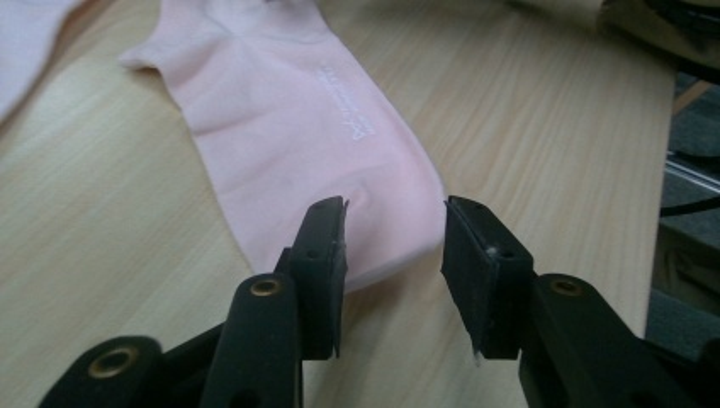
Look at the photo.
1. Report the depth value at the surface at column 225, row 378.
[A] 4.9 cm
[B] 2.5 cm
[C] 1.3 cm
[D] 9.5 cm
A
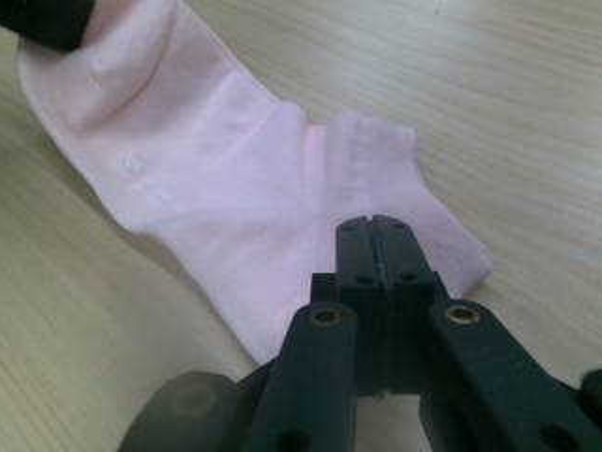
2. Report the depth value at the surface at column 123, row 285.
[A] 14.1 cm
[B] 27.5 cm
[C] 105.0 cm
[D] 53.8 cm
A
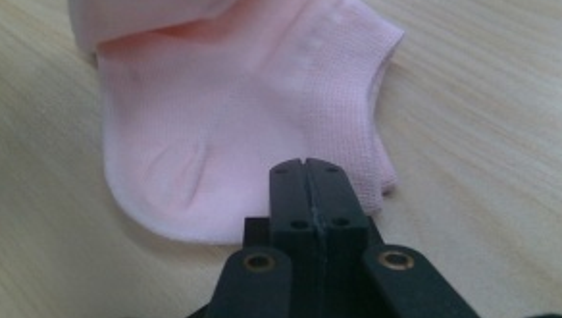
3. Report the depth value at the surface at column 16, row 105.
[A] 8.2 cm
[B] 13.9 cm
B
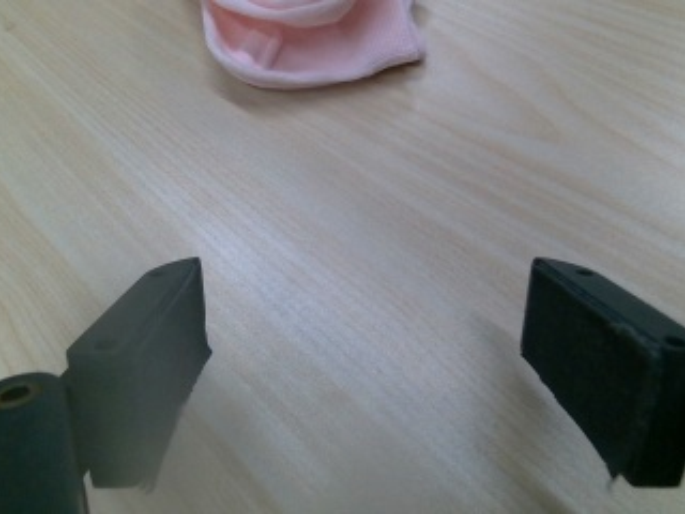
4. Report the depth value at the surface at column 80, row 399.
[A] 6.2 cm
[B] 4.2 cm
A
